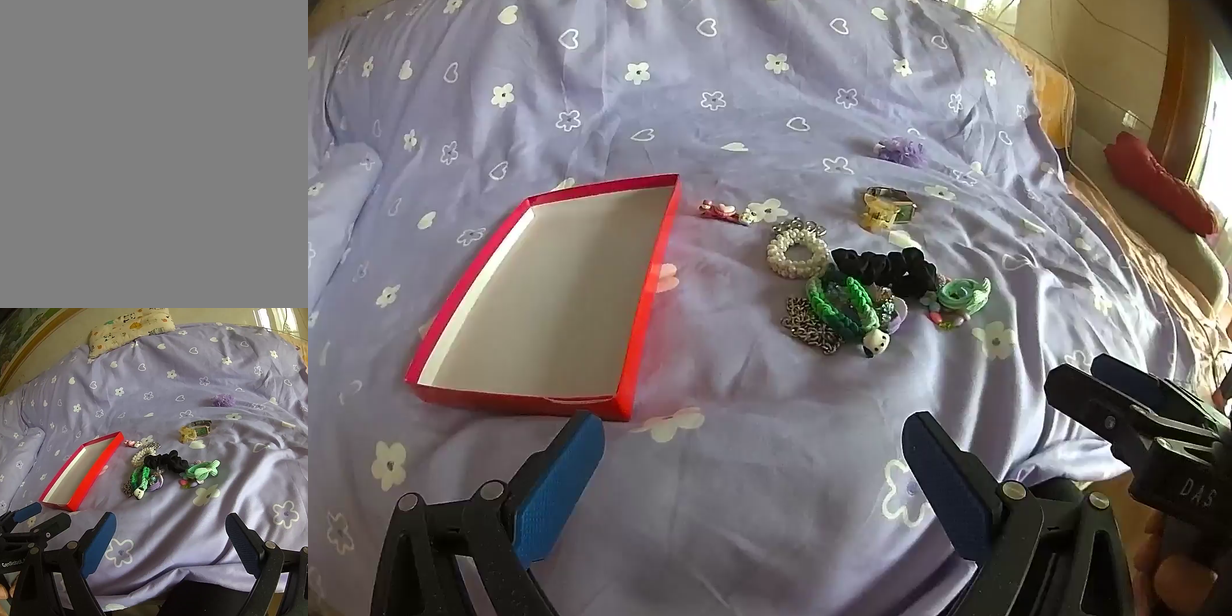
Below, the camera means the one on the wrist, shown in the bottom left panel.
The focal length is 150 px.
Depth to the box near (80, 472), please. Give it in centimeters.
42.6
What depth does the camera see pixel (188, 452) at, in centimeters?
30.8
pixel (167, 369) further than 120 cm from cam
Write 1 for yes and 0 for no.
0
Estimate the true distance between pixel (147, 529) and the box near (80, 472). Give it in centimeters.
32.6
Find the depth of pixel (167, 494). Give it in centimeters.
22.9
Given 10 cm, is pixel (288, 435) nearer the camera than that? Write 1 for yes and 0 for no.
0
